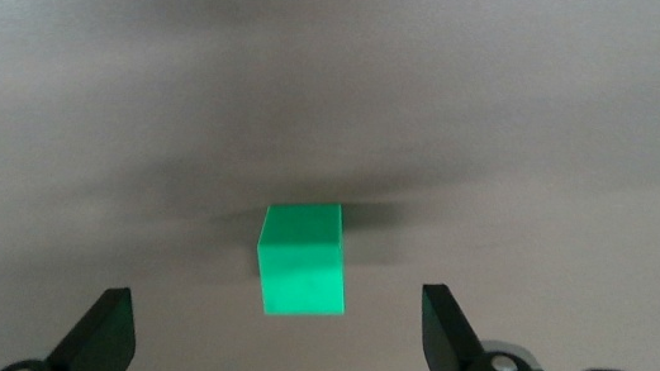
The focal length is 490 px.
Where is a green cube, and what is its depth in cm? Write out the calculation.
Position in the image: (302, 261)
Endpoints: (300, 204), (300, 314)
Size in the image = 314 − 204 = 110 px
True size ≈ 5.0 cm
Distance from the camera = focal length × true size / size in the image = 490 × 5.0 / 110 = 22.3 cm
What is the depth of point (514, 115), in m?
0.22
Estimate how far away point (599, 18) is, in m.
0.20
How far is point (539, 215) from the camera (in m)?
0.23
